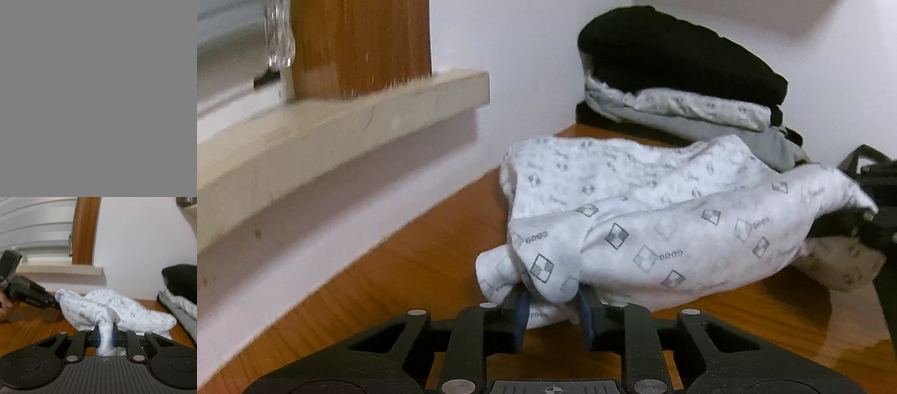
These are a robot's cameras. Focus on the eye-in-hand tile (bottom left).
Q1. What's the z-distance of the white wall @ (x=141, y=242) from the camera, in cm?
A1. I'd estimate 37 centimetres.

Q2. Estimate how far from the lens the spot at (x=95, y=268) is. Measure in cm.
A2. Looks like 37 centimetres.

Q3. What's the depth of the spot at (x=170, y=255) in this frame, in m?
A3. I'd say 0.38 metres.

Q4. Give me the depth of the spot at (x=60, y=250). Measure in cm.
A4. The spot at (x=60, y=250) sits about 45 centimetres away.

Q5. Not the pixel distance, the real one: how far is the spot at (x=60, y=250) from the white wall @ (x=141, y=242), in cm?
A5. approx 34 centimetres

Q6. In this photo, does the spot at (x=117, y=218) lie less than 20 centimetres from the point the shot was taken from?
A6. No.

